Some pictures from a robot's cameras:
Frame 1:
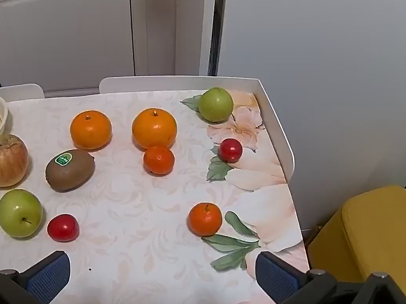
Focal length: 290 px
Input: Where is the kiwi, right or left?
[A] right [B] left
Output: B
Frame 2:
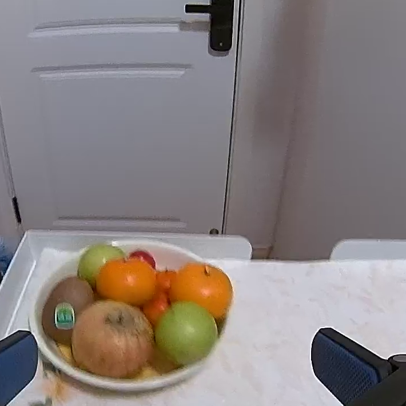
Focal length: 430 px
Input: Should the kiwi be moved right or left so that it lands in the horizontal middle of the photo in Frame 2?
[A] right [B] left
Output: A
